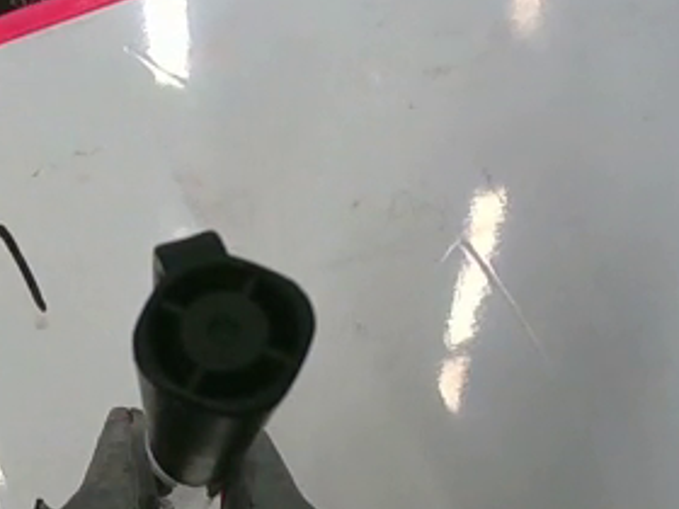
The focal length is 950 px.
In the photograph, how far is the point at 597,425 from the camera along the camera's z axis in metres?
0.221

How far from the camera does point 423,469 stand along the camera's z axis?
0.736 feet

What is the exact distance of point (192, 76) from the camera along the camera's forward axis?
0.694 ft

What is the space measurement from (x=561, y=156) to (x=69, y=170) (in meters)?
0.109

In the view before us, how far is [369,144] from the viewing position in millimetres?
214

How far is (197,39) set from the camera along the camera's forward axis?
210 millimetres

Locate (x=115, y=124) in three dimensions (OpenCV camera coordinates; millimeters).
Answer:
(-51, -29, 212)

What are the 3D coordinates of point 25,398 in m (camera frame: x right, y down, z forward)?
(-0.075, 0.035, 0.220)

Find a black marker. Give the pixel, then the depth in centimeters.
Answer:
(219, 355), 6.8 centimeters

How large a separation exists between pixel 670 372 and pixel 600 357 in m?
0.015

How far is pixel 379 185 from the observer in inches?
8.49

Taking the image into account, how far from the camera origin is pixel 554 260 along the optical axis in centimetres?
21.8

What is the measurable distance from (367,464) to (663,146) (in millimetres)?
96

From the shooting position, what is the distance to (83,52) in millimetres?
210

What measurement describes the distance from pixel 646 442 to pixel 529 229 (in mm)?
55
